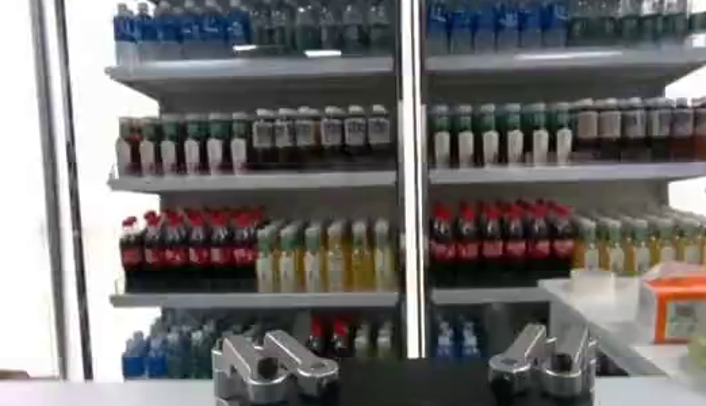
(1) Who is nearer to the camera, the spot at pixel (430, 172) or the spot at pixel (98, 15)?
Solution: the spot at pixel (430, 172)
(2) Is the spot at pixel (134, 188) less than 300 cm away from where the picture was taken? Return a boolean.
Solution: true
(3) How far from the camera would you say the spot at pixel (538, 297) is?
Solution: About 125 cm.
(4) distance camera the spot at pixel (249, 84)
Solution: About 154 cm from the camera.
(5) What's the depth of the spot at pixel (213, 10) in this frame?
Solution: 148 cm.
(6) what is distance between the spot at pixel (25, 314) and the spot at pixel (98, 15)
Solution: My estimate is 142 cm.
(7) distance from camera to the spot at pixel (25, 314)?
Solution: Its depth is about 220 cm.
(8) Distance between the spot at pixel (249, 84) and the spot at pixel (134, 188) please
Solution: About 49 cm.
